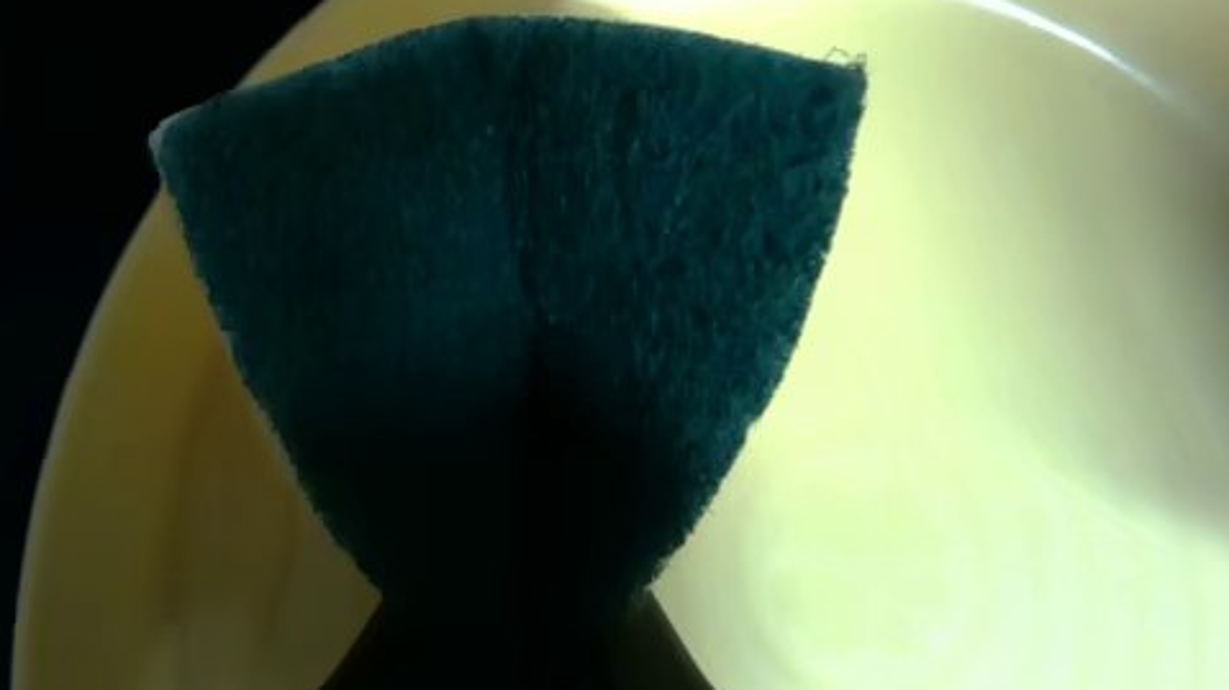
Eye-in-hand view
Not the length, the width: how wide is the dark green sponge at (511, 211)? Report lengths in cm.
The dark green sponge at (511, 211) measures 5.0cm across.
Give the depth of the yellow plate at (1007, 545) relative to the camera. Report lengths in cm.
The distance between the lens and the yellow plate at (1007, 545) is 11.1cm.
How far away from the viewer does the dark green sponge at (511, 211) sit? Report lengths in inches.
The depth of the dark green sponge at (511, 211) is 2.8in.
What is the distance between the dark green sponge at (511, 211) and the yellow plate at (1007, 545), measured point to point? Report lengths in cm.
Straight-line distance, the dark green sponge at (511, 211) to the yellow plate at (1007, 545): 8.8cm.
